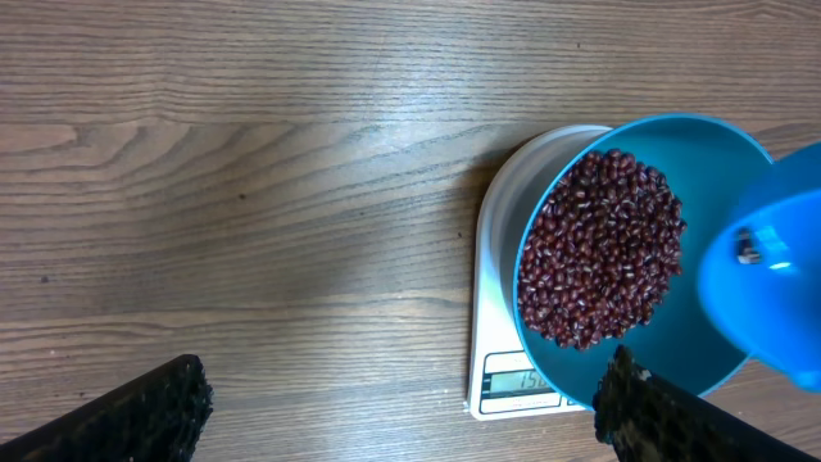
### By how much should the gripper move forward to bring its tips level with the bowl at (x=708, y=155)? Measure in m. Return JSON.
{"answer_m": 0.165}

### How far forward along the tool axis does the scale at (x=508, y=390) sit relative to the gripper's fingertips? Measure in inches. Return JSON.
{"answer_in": 6.4}

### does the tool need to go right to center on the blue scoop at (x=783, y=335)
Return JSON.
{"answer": true}

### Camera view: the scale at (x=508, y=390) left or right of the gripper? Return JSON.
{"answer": "right"}

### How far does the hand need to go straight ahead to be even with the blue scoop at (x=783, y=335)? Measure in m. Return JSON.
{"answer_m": 0.048}

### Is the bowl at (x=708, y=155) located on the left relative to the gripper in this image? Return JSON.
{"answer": false}

